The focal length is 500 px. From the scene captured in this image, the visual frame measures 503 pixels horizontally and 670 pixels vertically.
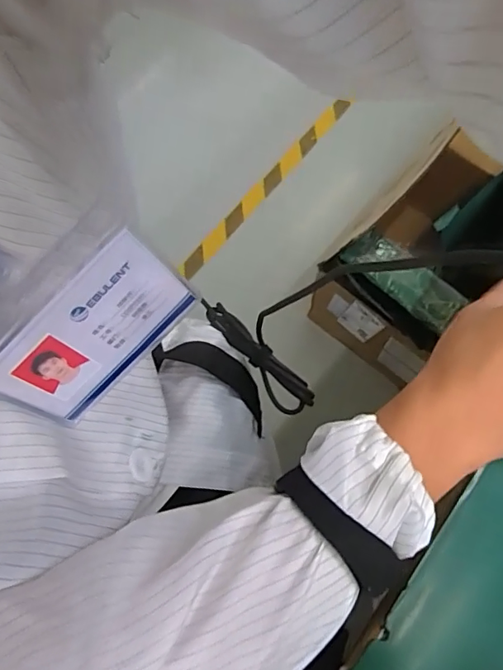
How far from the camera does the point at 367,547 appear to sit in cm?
23.2

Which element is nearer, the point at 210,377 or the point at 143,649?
the point at 143,649

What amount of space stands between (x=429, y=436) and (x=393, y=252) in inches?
24.22

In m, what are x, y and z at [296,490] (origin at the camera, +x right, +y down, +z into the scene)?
(0.023, 0.078, 0.251)

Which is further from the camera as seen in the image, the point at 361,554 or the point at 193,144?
the point at 193,144

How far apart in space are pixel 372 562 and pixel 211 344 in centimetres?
25.2

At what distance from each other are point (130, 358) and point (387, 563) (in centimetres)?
16.2

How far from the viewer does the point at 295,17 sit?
9.8cm

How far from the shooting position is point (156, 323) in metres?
0.254

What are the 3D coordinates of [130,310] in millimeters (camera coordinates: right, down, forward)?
(-58, -12, 239)

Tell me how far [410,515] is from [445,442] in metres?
0.046

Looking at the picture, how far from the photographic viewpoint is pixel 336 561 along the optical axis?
231mm

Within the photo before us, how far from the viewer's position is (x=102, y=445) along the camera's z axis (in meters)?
0.270

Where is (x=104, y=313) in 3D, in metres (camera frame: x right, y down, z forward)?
(-0.069, -0.010, 0.231)

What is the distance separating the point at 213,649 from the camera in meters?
0.205

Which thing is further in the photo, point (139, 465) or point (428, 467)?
point (139, 465)

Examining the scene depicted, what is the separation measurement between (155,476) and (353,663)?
145 millimetres

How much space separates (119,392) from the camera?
0.271 meters

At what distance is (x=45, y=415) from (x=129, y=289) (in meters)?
0.079

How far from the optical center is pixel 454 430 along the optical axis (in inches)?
10.08

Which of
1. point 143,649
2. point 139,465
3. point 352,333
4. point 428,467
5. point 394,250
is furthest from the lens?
point 352,333

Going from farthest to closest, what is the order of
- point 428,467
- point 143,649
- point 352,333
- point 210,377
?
point 352,333 > point 210,377 > point 428,467 > point 143,649

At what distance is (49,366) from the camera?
0.230 m
